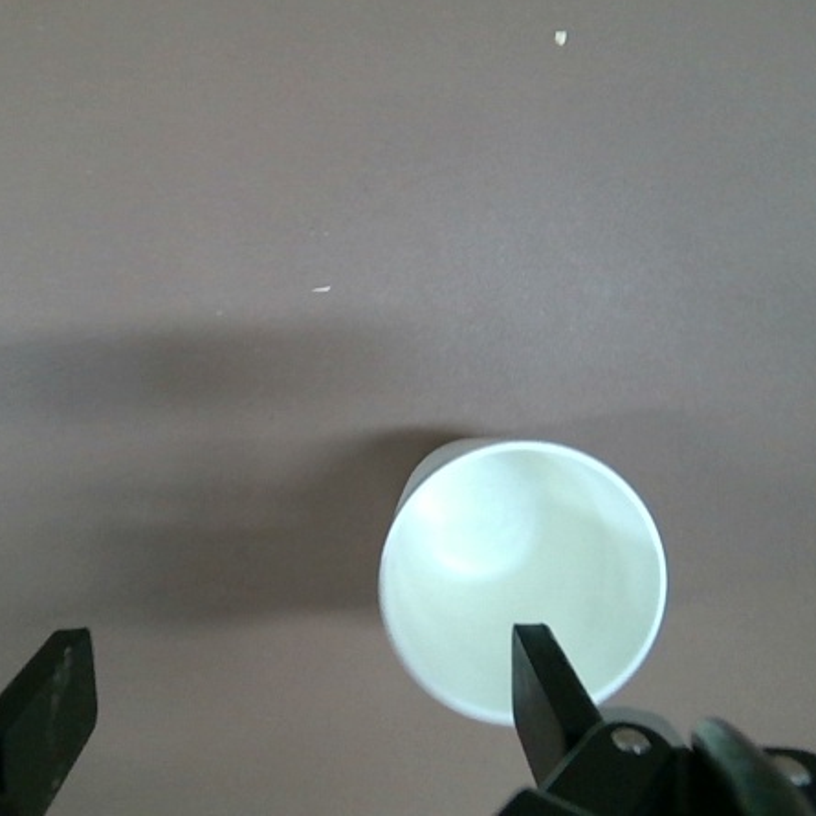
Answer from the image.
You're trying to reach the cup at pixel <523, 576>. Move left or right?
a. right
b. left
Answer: a
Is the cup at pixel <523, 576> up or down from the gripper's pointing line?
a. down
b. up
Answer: a
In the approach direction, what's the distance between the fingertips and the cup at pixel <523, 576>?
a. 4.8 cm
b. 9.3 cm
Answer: b
